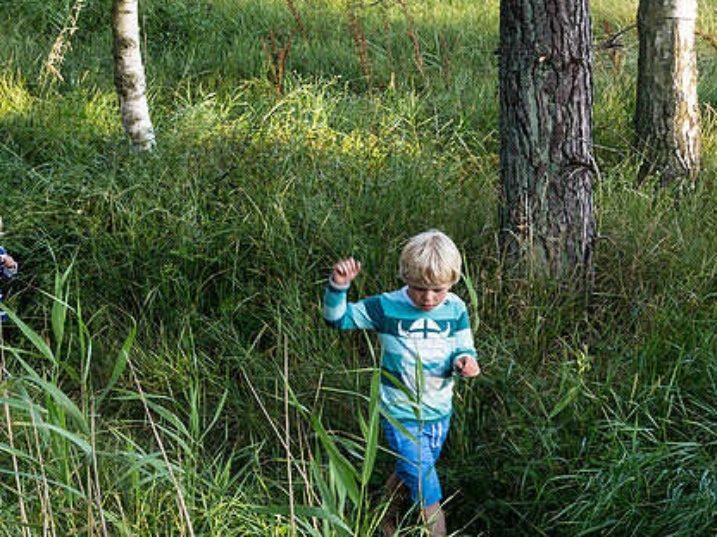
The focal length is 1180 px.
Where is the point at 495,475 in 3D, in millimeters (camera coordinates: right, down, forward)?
(519, 782, 4416)

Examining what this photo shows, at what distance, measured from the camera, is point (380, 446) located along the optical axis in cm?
427

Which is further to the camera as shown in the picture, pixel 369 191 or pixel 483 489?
pixel 369 191

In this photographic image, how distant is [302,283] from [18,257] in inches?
67.8

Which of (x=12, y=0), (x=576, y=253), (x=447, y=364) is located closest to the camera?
(x=447, y=364)

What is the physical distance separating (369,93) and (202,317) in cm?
288

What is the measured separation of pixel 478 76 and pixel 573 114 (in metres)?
3.97

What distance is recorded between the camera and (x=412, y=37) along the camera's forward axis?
27.8 feet

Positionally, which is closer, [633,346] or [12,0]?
[633,346]

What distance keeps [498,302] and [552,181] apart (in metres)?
0.59

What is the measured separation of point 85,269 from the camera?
6.04 meters

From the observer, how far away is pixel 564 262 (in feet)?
16.9

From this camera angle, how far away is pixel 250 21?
1012 cm

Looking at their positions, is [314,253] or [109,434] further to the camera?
[314,253]

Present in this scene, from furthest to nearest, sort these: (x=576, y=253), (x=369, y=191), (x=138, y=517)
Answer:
(x=369, y=191)
(x=576, y=253)
(x=138, y=517)

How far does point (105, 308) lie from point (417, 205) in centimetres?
164

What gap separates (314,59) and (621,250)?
4529 millimetres

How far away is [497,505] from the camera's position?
14.2 feet

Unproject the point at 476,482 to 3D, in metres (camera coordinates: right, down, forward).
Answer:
(0.45, 0.82, 4.47)

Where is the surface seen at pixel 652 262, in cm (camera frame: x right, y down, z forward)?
(133, -3, 527)

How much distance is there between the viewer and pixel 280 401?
15.6 feet

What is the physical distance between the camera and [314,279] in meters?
5.63

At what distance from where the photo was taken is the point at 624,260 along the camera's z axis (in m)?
5.32
